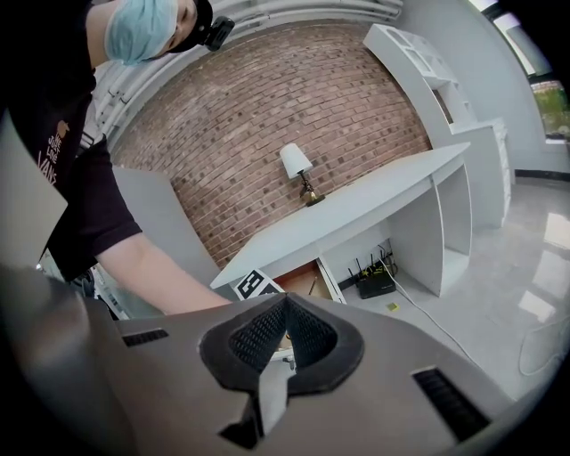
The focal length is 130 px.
Input: which one is more distant the drawer at column 304, row 281 or the router at column 377, row 283
Output: the router
Input: The point at column 391, row 245 from the drawer at column 304, row 281, distance?
Output: 0.822 m
Input: Tell me how far into the scene the point at column 176, row 125 sits, measured from the camera.
Output: 0.808 m
